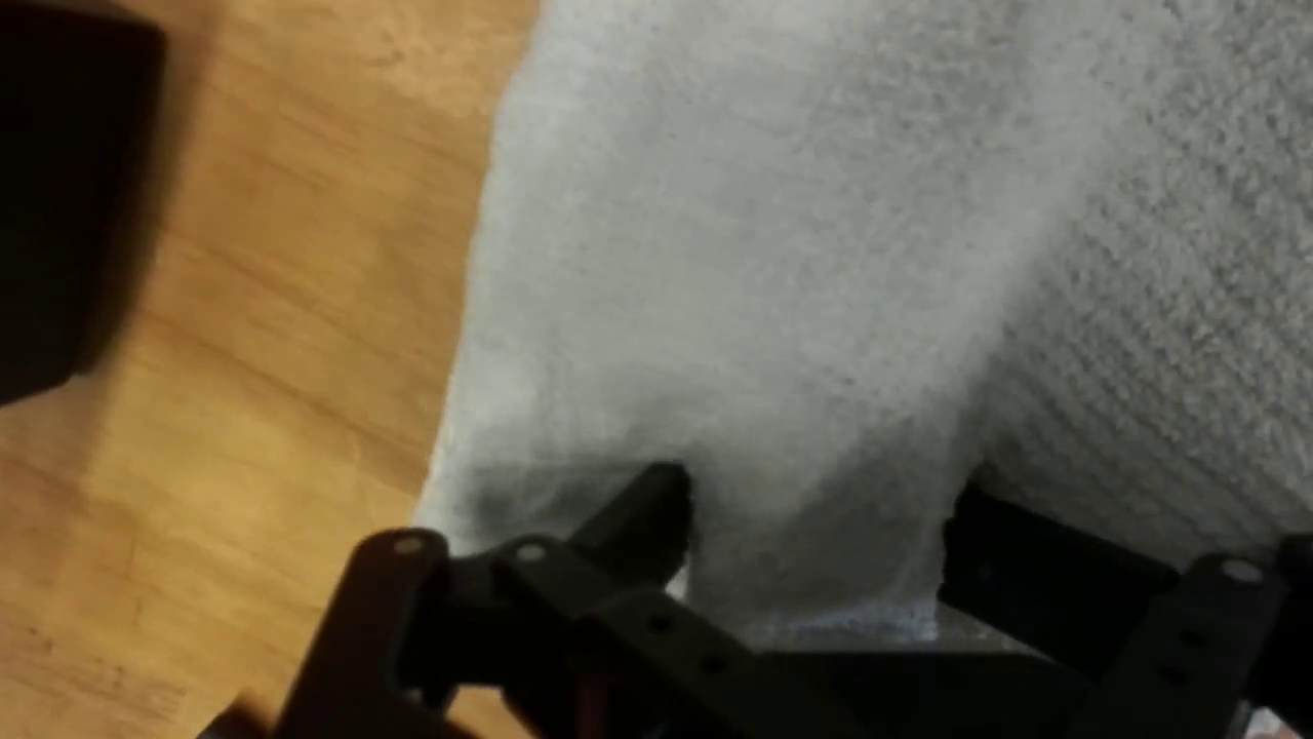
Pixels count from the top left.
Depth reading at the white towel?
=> approximately 0.130 m
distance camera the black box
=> approximately 0.130 m
